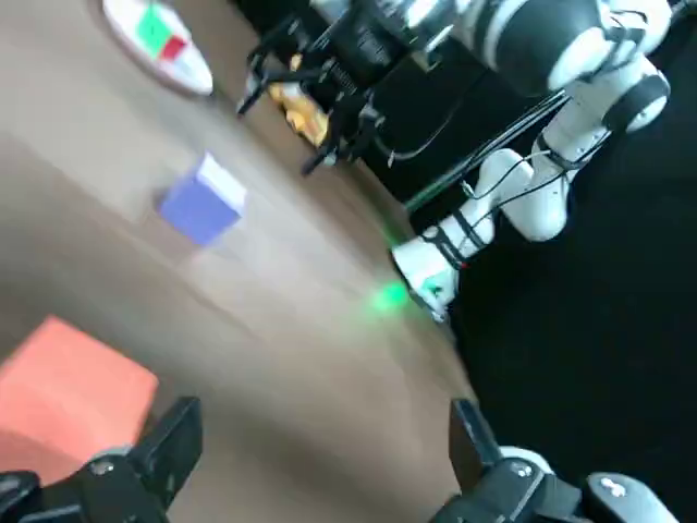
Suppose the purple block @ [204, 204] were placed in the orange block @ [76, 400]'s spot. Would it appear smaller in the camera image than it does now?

no

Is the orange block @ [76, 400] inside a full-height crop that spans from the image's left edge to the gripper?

yes

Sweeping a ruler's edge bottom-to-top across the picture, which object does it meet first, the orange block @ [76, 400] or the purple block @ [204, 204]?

the orange block

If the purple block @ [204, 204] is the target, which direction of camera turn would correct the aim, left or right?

left

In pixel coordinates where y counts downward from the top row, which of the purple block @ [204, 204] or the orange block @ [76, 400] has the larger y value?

the orange block

